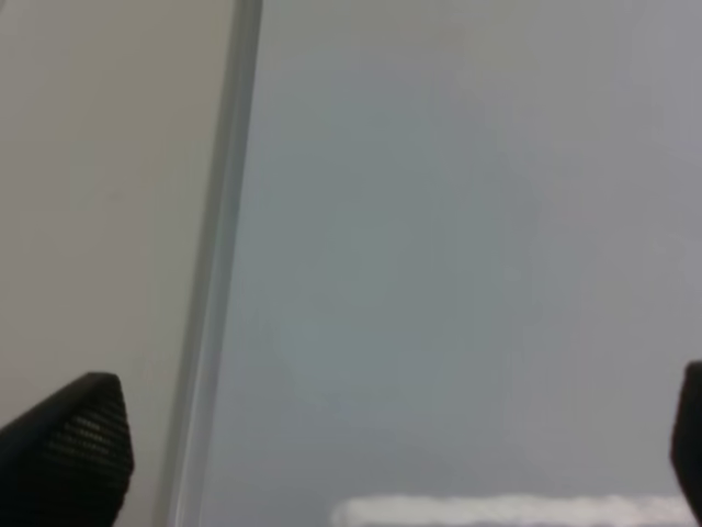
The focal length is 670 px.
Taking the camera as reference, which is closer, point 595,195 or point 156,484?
point 156,484

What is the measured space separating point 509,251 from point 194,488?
235 mm

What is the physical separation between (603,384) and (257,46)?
0.34m

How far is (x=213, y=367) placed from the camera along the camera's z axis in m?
0.41

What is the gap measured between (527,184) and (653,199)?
80mm

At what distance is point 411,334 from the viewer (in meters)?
0.41

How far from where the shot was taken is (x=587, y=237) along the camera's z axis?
42.6 centimetres

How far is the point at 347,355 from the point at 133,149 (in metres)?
0.22

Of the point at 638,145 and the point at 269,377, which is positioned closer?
the point at 269,377

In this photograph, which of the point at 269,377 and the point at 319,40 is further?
the point at 319,40

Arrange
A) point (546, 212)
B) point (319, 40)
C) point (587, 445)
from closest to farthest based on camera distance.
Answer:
1. point (587, 445)
2. point (546, 212)
3. point (319, 40)

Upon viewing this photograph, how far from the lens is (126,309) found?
42.8 centimetres

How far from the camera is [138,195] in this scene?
18.22 inches

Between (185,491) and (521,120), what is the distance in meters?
0.32

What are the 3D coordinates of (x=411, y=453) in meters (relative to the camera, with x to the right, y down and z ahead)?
(0.035, 0.109, 0.377)

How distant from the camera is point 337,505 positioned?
14.43 inches

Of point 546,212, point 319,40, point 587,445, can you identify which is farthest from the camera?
point 319,40

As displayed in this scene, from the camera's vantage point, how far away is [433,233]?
433 millimetres

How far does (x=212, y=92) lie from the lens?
0.50 metres

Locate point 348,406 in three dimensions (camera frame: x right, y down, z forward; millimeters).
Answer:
(-1, 86, 390)

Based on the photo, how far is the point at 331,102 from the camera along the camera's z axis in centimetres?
48.1

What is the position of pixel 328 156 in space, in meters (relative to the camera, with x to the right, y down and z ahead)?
(-0.015, -0.072, 0.462)

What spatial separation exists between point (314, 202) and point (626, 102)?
8.94 inches
